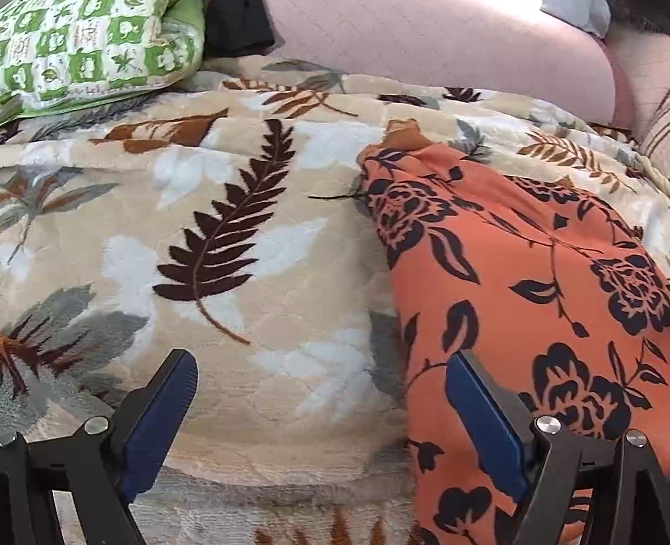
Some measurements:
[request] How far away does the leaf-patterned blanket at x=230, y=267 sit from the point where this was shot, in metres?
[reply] Somewhere near 0.210 meters.
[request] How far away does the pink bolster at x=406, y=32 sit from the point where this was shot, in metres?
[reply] Somewhere near 0.382 meters.
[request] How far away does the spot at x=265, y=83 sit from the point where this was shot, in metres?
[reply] Somewhere near 0.387 meters.
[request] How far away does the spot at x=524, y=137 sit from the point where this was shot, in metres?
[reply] Somewhere near 0.377 meters.
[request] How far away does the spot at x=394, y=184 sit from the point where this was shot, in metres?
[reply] Somewhere near 0.211 meters.
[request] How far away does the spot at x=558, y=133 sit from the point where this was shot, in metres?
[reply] Somewhere near 0.419 meters.
